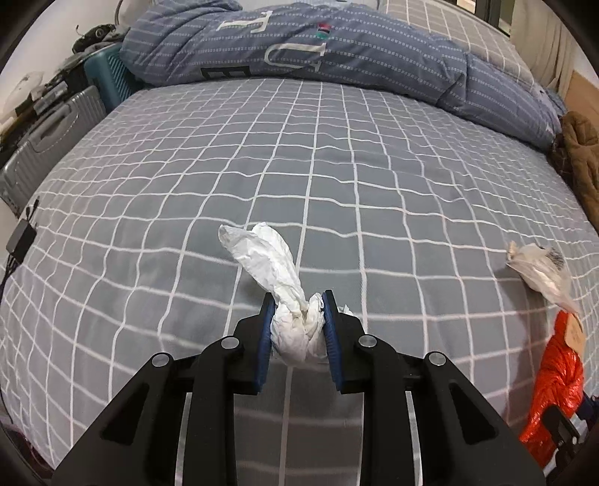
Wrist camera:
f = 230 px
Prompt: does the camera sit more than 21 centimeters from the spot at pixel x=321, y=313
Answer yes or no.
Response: no

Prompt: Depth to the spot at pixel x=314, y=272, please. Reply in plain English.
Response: Approximately 16.9 centimeters.

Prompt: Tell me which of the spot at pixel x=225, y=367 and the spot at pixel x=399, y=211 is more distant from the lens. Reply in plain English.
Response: I'd go with the spot at pixel x=399, y=211.

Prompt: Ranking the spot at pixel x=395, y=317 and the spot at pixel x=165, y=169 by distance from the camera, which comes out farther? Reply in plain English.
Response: The more distant is the spot at pixel x=165, y=169.

